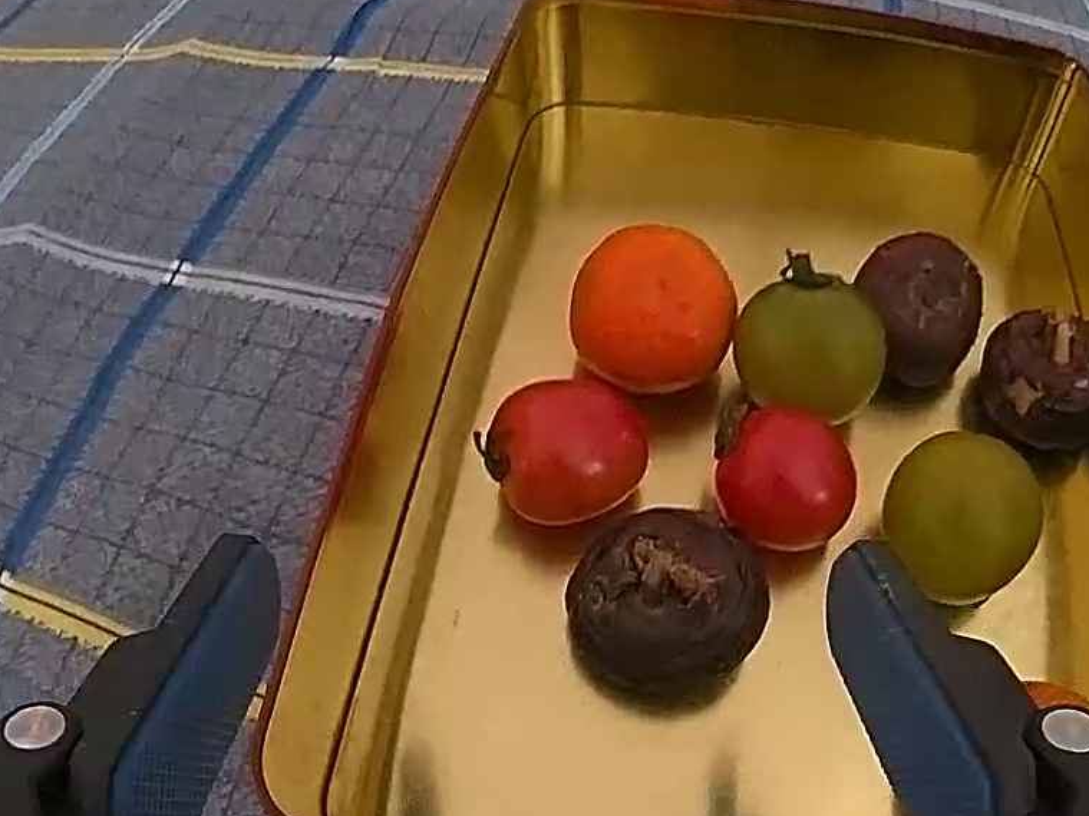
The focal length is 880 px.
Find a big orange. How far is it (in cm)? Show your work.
Location: (653, 303)
Edge pixels: (653, 224), (653, 393)
Size in pixels = 393 - 224 = 169 px
True size: about 4.0 cm
Depth = focal length * true size / size in pixels = 880 * 4.0 / 169 = 20.8 cm
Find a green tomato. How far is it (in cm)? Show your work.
Location: (812, 342)
Edge pixels: (745, 305), (876, 390)
Size in pixels = sqrt((876 - 745)^2 + (390 - 305)^2) = 156 px
True size: about 3.6 cm
Depth = focal length * true size / size in pixels = 880 * 3.6 / 156 = 20.3 cm
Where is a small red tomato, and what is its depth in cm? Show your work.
Location: (564, 452)
Edge pixels: (498, 483), (637, 410)
Size in pixels = sqrt((637 - 498)^2 + (483 - 410)^2) = 157 px
True size: about 3.3 cm
Depth = focal length * true size / size in pixels = 880 * 3.3 / 157 = 18.5 cm
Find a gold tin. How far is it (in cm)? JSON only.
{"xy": [438, 743], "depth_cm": 16.6}
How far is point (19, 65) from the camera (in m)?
0.344
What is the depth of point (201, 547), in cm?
19.5
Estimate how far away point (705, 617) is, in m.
0.156
